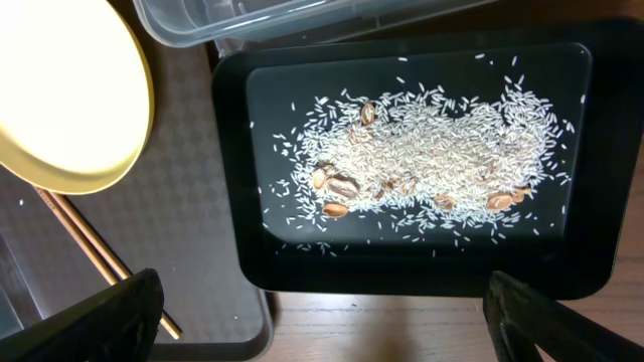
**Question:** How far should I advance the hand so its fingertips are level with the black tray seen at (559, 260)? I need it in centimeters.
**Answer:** 13.7

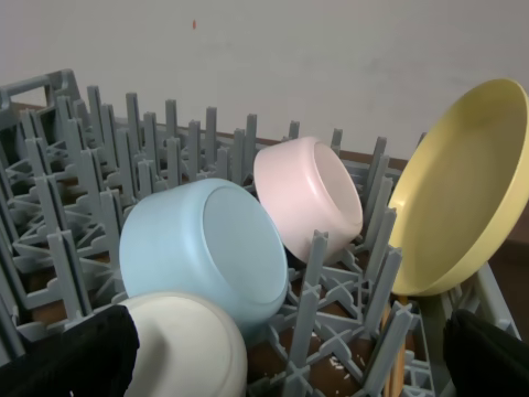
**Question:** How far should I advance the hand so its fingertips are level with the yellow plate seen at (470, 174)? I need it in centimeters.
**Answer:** 20.6

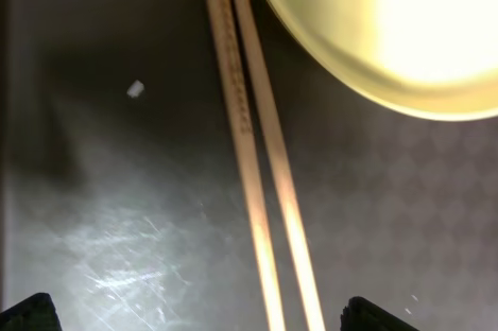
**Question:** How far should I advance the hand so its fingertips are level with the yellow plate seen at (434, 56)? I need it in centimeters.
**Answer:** 8.1

